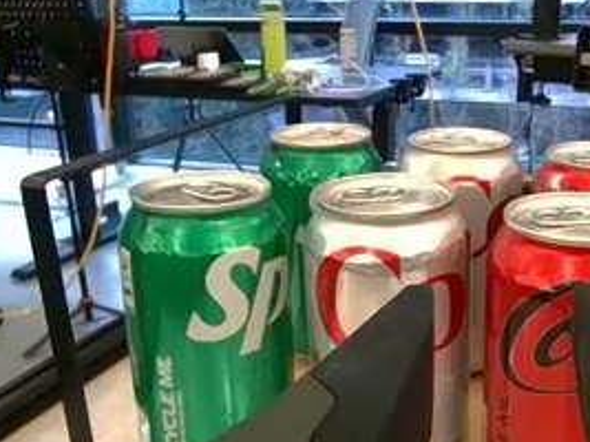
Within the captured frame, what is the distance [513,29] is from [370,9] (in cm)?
73.8

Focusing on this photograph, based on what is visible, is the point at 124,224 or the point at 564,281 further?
the point at 124,224

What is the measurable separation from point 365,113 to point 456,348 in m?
2.20

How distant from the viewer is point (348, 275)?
25.6 cm

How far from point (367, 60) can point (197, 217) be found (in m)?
2.74

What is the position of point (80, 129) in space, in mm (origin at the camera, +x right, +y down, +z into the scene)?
(-734, -325, 2672)

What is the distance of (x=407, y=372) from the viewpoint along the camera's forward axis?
76mm

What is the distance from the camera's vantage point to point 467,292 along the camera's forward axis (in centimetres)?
27.0

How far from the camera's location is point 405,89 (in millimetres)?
2478

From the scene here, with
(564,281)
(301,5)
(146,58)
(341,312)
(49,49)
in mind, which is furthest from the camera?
(301,5)

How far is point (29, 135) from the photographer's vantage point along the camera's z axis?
4.37m

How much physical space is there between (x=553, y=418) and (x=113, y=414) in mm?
268

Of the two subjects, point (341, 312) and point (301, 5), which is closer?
point (341, 312)

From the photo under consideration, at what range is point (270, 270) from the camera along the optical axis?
277mm

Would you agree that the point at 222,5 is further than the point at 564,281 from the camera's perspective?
Yes

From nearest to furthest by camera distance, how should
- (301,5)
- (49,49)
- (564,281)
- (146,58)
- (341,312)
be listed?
(564,281) → (341,312) → (49,49) → (146,58) → (301,5)

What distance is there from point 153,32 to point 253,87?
2.460 feet

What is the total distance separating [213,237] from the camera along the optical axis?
265 millimetres

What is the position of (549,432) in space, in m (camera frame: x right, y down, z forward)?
(0.087, 0.073, 0.236)

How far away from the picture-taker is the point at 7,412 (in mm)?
425

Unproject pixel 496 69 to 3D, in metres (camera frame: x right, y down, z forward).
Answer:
(0.946, -0.711, 3.239)

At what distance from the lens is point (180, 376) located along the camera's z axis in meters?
0.28

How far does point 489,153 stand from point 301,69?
2.32 m
